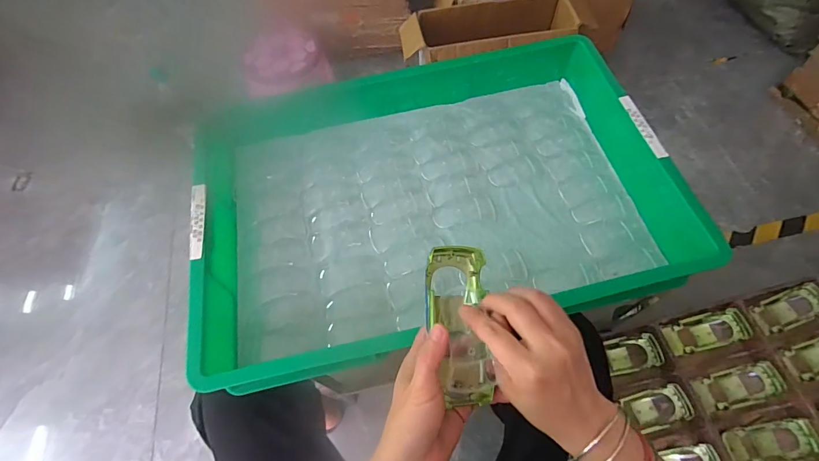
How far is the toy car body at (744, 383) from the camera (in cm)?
62.4
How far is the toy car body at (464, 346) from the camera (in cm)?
34.6
